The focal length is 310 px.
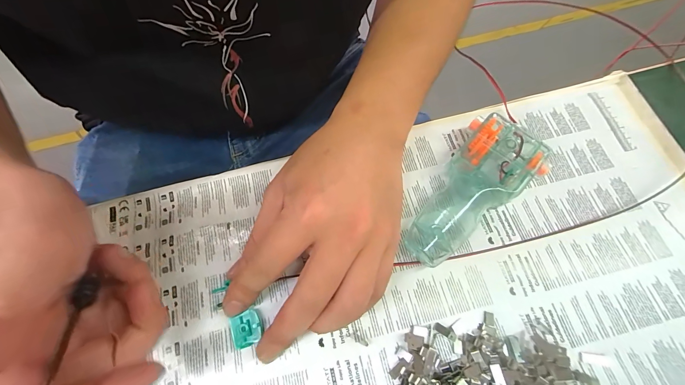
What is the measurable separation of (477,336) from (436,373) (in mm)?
35

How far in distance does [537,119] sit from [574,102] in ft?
0.117

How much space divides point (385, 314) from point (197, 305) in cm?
12.4

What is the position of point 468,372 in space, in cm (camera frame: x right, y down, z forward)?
(7.4, 10.6, 18.1)

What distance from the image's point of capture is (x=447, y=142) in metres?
0.247

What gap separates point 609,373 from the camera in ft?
0.611

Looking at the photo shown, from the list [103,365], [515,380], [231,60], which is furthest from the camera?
[231,60]

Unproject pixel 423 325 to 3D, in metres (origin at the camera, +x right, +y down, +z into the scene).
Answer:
(0.052, 0.085, 0.197)

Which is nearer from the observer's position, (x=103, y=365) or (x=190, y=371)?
(x=103, y=365)

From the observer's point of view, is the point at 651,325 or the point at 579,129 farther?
the point at 579,129

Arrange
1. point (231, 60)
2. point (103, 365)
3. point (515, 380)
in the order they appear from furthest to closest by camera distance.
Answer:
1. point (231, 60)
2. point (515, 380)
3. point (103, 365)

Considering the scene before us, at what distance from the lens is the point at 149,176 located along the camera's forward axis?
323mm

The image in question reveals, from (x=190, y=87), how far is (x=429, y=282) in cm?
25.8

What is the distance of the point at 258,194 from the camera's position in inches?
9.14

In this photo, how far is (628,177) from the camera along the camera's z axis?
231 millimetres

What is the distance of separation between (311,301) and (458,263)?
0.107 metres

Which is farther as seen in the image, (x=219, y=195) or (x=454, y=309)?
(x=219, y=195)

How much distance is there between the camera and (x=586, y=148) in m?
0.240

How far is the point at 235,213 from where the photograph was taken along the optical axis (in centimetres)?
22.6

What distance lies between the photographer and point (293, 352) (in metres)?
0.193

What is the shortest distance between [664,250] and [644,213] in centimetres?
2.7

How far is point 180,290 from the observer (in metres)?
0.205

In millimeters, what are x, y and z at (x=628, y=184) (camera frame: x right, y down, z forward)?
(214, -6, 230)
